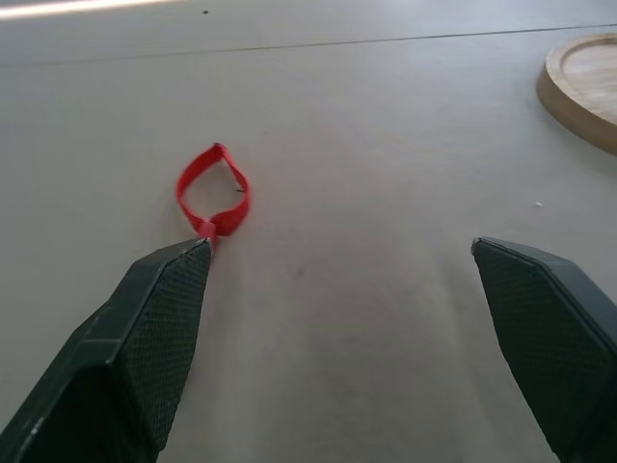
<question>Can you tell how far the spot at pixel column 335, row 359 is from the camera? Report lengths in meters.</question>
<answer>0.105 meters.</answer>
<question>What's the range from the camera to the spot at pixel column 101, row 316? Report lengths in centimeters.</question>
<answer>6.2 centimeters.</answer>
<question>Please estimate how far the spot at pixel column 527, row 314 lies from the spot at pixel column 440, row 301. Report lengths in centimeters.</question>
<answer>4.2 centimeters.</answer>
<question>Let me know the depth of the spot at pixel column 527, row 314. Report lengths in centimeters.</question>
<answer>7.5 centimeters.</answer>
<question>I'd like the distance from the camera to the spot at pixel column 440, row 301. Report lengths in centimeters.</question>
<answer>11.7 centimeters.</answer>
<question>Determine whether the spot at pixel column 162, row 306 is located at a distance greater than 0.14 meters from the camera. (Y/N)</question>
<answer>N.</answer>
